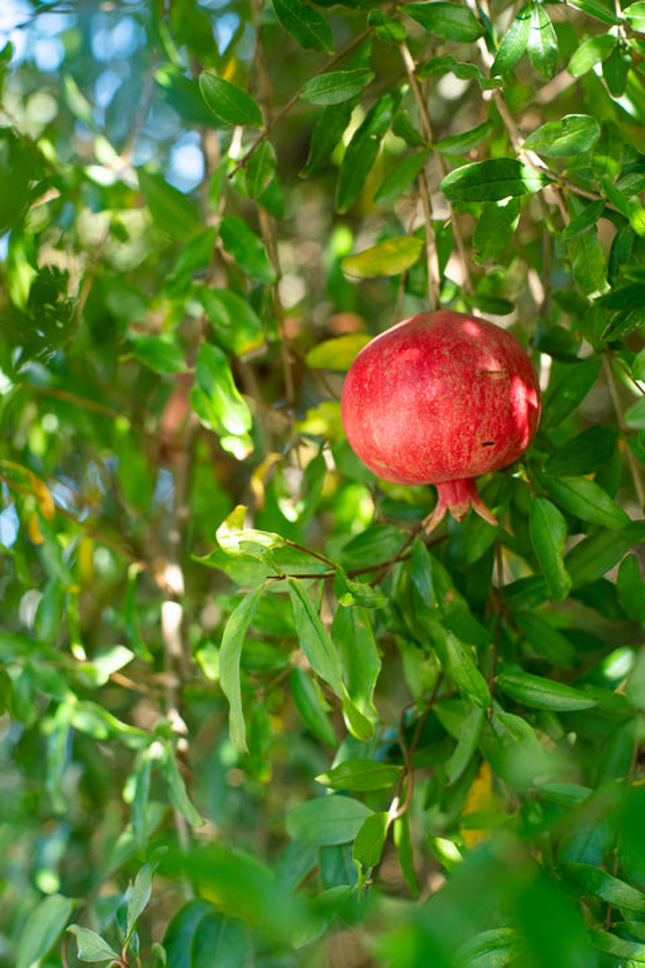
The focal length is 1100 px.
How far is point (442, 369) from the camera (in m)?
0.43
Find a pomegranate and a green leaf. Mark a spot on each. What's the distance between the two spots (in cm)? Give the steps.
Pomegranate: at (441, 406), depth ≈ 42.5 cm
Green leaf: at (233, 664), depth ≈ 40.2 cm
Difference in the image plane ≈ 12.4 cm
Depth difference = 42.5 - 40.2 = 2.3 cm
Distance = sqrt(difference in the image plane^2 + depth difference^2) = sqrt(12.4^2 + 2.3^2) = 12.6 cm
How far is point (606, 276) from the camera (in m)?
0.44
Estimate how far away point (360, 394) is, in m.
0.45
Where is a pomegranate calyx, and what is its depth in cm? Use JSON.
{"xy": [457, 503], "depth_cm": 47.0}
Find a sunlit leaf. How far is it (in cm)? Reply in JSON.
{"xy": [492, 180], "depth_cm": 42.2}
